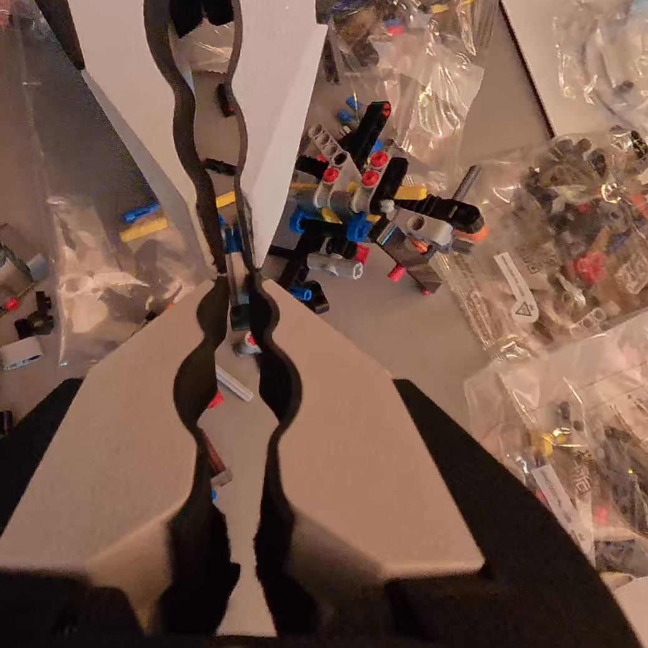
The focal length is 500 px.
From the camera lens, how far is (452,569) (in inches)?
2.64

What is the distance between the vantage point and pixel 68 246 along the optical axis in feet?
0.648

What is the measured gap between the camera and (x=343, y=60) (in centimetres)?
27.8

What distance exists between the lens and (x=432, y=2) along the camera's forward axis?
31.6 cm

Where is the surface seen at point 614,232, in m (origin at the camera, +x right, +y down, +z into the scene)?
(0.153, -0.050, 0.307)

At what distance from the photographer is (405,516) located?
7.3 cm

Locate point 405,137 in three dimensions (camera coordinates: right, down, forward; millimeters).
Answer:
(40, -99, 280)

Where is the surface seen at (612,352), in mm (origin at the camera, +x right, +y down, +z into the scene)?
(142, 15, 285)

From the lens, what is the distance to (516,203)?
0.298m

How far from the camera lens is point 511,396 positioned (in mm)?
258

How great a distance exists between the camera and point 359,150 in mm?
232

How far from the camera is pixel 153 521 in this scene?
0.212 feet
